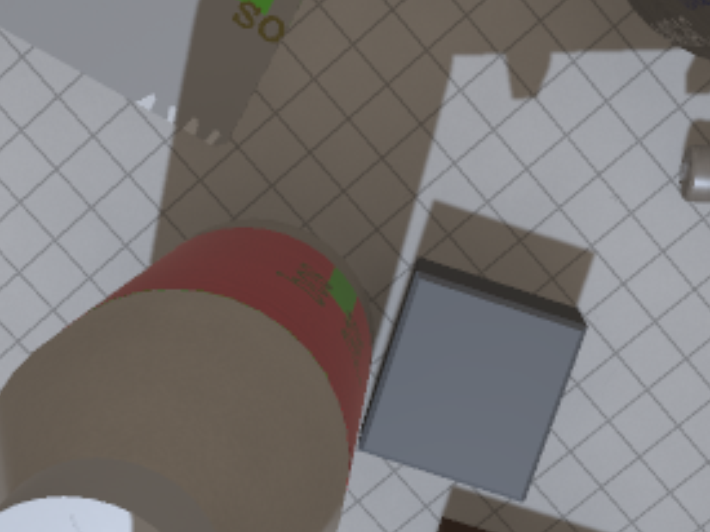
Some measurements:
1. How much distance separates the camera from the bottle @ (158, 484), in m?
0.141
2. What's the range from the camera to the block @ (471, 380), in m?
0.252
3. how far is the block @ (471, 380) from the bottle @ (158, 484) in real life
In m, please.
0.120
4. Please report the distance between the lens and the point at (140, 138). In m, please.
0.269
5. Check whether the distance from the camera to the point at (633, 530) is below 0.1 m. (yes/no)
No
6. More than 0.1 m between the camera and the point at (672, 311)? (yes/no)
Yes
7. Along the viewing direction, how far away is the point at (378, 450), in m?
0.256
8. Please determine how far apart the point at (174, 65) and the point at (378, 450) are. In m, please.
0.095
